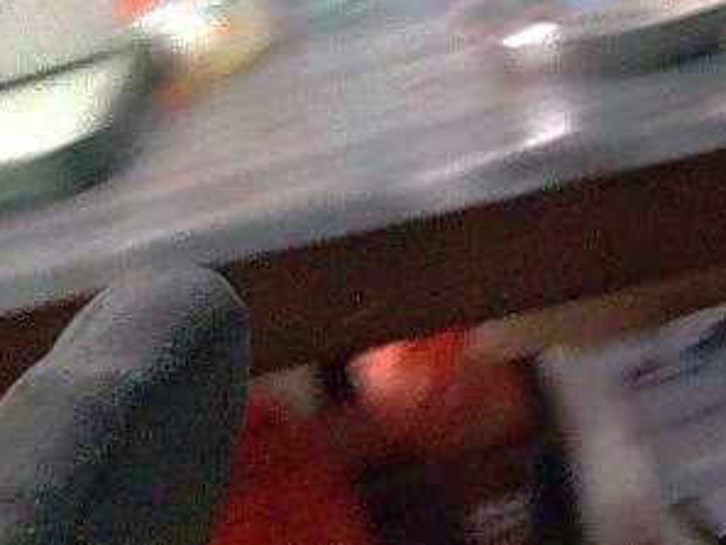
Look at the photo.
What's the camera's distance to point <74, 62>?
Options: 29.7 cm | 60.8 cm
60.8 cm
What's the camera's distance to point <121, 428>?
Options: 7.3 cm | 4.2 cm | 12.8 cm | 2.4 cm
7.3 cm
What's the camera's distance to point <367, 365>?
Options: 45.2 cm | 105.9 cm | 29.5 cm | 69.2 cm
105.9 cm
